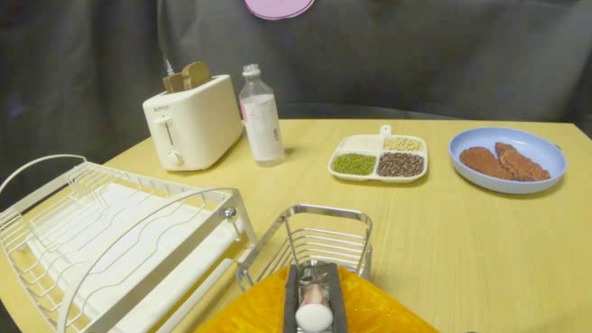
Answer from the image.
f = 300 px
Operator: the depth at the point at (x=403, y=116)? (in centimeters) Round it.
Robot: 72
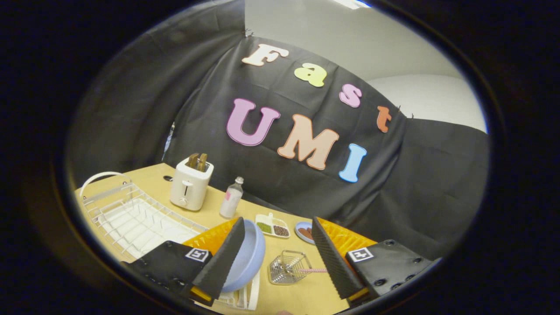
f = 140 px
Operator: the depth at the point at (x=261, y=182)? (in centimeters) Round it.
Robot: 85
